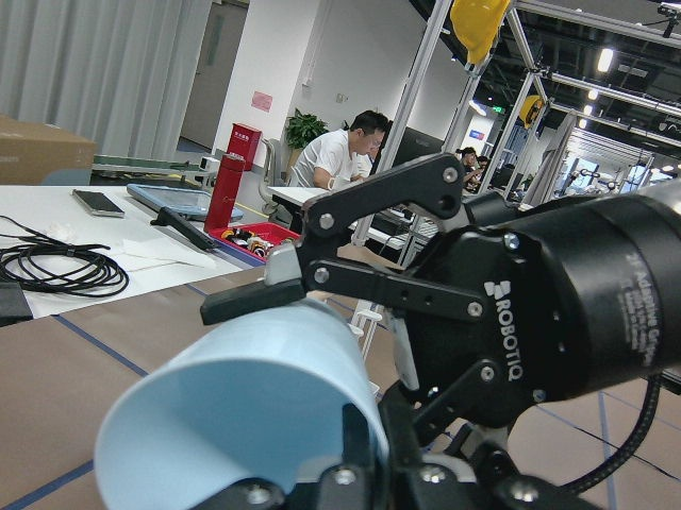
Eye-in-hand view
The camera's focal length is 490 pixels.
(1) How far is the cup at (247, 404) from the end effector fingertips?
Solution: Approximately 5.5 centimetres
